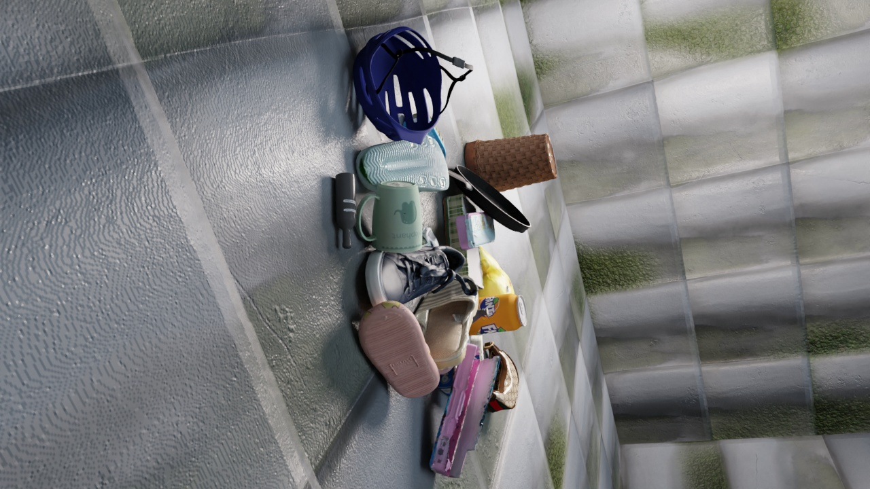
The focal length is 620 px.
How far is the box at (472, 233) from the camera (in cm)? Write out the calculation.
Opposite edges: (456, 231), (494, 231)
Actual size parallel to the image plane ≈ 8.3 cm
Apparent size = 494 - 456 = 38 px
Depth = focal length × actual size / apparent size = 620 × 8.3 / 38 = 135.4 cm
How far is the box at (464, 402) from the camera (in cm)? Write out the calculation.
Opposite edges: (481, 352), (445, 476)
Actual size parallel to the image plane ≈ 23.2 cm
Apparent size = √((481 - 445)² + (476 - 352)²) = 129 px
Depth = focal length × actual size / apparent size = 620 × 23.2 / 129 = 111.5 cm
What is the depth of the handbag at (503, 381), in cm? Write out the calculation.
Opposite edges: (492, 342), (499, 411)
Actual size parallel to the image plane ≈ 16.2 cm
Apparent size = √((499 - 492)² + (411 - 342)²) = 69 px
Depth = focal length × actual size / apparent size = 620 × 16.2 / 69 = 145.6 cm
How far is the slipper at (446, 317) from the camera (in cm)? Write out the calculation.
Opposite edges: (455, 275), (454, 367)
Actual size parallel to the image plane ≈ 16.5 cm
Apparent size = √((455 - 454)² + (367 - 275)²) = 92 px
Depth = focal length × actual size / apparent size = 620 × 16.5 / 92 = 111.2 cm
